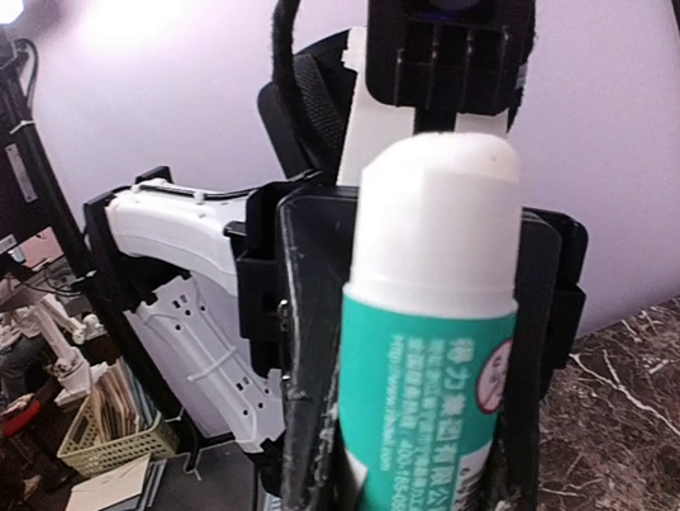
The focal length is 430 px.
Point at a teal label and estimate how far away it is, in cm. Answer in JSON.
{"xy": [423, 379], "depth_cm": 5.0}
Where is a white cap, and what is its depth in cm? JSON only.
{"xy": [437, 233], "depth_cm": 4.8}
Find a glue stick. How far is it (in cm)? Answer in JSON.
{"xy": [428, 303], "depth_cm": 4.9}
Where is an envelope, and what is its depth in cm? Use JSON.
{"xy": [119, 485], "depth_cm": 62.4}
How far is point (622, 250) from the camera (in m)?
0.647
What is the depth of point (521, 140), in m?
0.556
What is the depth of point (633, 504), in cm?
37.6
